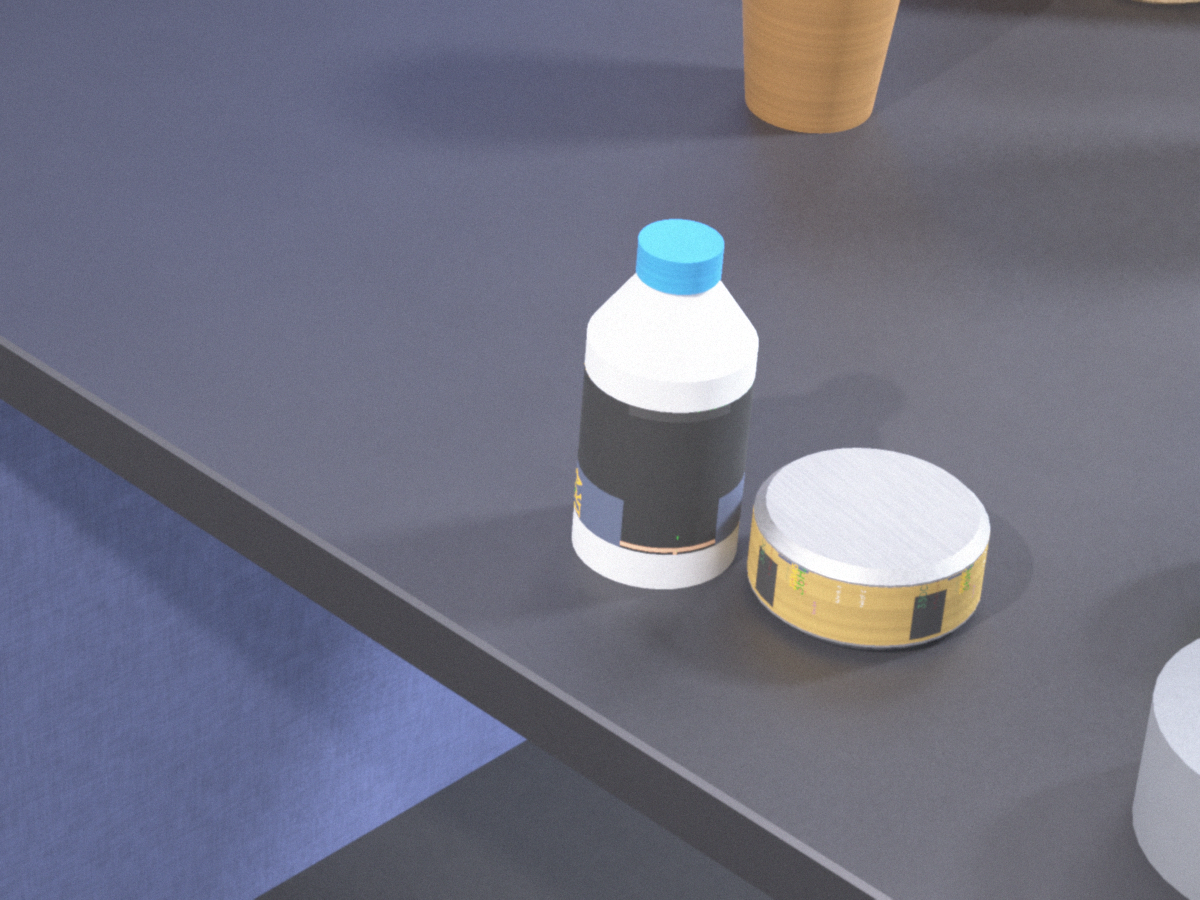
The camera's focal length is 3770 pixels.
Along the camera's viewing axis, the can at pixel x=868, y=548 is 1.33 metres out.
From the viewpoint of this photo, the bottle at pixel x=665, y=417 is 1.32 metres away.
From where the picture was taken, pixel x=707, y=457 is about 1.33 metres away.
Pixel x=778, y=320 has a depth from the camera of 1.52 metres.
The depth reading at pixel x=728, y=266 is 1.55 metres.
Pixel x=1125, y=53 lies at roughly 1.74 metres from the camera.
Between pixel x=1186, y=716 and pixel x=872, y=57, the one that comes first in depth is pixel x=1186, y=716.
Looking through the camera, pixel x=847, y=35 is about 1.63 metres away.
